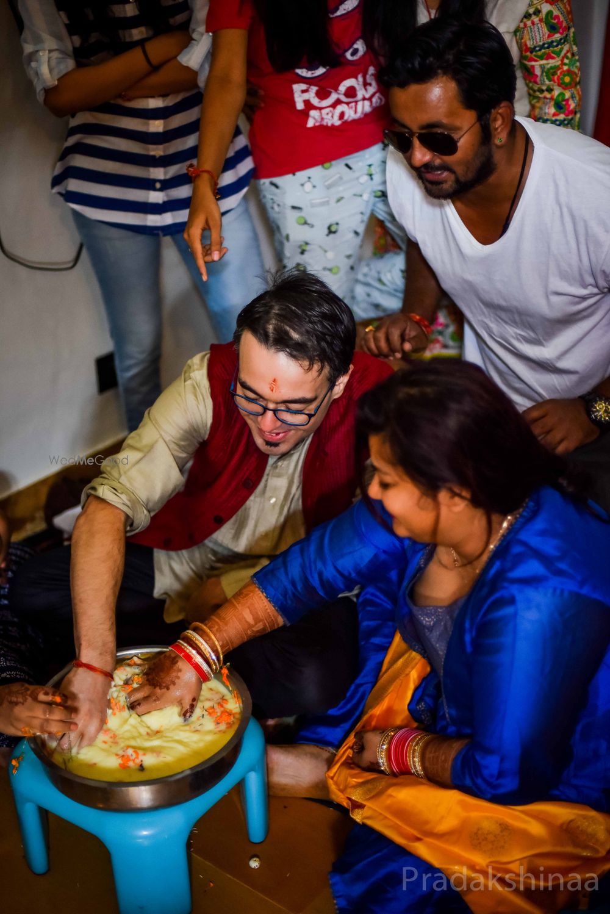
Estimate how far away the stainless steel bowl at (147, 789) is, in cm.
151.7
